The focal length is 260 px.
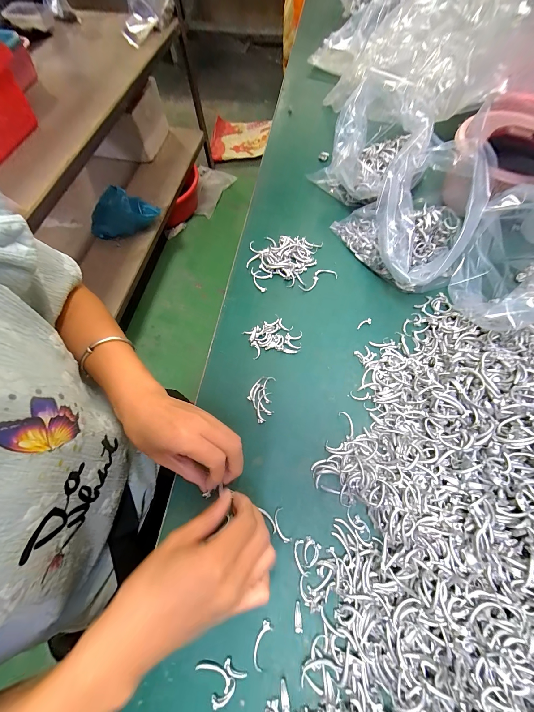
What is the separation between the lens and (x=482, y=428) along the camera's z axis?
0.24m

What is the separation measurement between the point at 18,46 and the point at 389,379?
1.39m

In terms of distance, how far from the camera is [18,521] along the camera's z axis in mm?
158

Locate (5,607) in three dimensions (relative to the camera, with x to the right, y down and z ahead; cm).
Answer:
(-15.5, 15.0, 15.3)

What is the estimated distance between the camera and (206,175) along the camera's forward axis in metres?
1.44

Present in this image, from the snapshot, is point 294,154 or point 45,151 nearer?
point 294,154

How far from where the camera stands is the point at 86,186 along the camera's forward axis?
50.58 inches

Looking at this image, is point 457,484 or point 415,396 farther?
point 415,396

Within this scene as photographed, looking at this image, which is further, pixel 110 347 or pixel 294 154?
pixel 294 154

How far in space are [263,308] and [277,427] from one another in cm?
15.4

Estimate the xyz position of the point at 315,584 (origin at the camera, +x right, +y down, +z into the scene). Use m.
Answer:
(0.043, 0.205, 0.231)

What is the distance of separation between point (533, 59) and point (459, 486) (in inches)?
24.69

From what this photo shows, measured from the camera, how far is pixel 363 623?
21.6 cm

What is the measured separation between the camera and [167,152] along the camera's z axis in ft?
4.32

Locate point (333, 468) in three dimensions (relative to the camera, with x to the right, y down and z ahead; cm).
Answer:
(6.9, 11.6, 26.5)

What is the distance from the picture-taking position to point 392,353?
315mm

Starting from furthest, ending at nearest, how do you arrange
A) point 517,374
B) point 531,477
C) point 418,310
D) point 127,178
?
point 127,178 > point 418,310 > point 517,374 > point 531,477

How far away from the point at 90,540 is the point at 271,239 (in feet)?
1.38

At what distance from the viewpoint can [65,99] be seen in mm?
803

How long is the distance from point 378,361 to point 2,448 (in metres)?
0.34

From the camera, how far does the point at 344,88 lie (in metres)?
0.46

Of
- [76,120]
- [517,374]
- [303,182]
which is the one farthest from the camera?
[76,120]

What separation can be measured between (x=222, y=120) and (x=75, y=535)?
7.050 feet
